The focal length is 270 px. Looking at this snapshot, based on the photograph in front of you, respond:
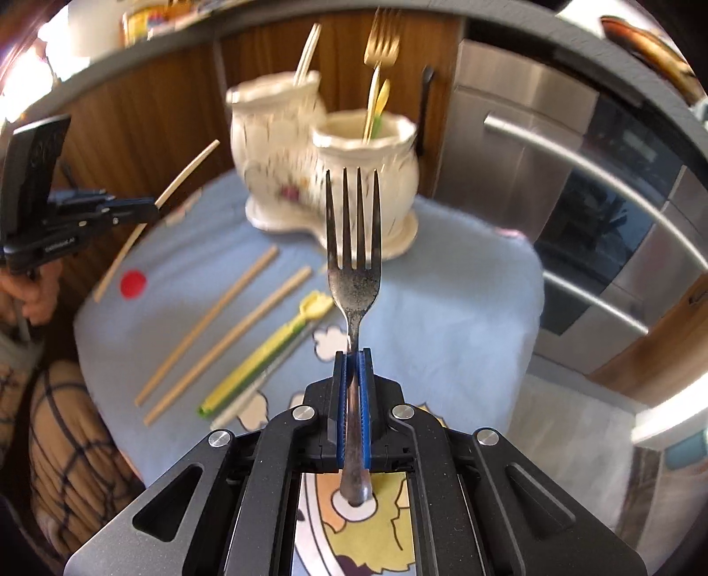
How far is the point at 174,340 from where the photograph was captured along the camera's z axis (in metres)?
0.198

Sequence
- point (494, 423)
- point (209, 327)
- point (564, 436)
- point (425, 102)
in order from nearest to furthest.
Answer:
point (494, 423) < point (209, 327) < point (425, 102) < point (564, 436)

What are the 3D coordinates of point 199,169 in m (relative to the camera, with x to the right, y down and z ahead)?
(-0.342, -0.271, 0.486)

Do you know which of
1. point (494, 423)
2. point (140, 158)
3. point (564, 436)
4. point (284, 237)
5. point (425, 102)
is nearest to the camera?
point (494, 423)

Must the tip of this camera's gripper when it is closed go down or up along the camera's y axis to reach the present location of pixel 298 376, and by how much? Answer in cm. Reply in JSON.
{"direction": "down", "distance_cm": 2.3}

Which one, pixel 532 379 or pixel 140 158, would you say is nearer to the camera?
pixel 140 158

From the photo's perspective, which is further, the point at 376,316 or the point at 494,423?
the point at 376,316

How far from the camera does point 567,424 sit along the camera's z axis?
0.563 meters

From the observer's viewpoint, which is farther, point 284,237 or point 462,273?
point 284,237

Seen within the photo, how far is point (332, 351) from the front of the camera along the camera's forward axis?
0.651 feet

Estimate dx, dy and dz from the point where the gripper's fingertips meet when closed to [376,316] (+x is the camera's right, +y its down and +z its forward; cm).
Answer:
(1.6, -1.8, 8.7)

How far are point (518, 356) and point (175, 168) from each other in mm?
634

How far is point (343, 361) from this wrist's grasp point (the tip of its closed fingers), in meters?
0.021

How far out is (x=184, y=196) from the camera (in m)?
0.480

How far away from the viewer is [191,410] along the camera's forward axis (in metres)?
0.163

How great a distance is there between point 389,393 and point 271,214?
21.8 cm

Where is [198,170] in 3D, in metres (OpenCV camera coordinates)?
(-0.344, -0.268, 0.484)

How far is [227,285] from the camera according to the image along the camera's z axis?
0.234 meters

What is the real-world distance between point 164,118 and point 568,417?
1.259 meters

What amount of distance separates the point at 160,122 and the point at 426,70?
469 mm

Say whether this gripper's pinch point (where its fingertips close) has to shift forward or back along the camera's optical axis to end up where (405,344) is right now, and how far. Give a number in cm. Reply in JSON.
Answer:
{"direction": "forward", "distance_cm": 7.2}

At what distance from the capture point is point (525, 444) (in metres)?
0.551

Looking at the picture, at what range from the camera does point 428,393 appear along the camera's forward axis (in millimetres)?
177

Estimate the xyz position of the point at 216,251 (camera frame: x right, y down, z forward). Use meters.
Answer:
(-0.146, -0.044, 0.260)

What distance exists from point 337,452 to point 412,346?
14.2 centimetres

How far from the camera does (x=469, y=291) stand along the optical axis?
0.229 meters

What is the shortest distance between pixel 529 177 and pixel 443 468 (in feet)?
1.391
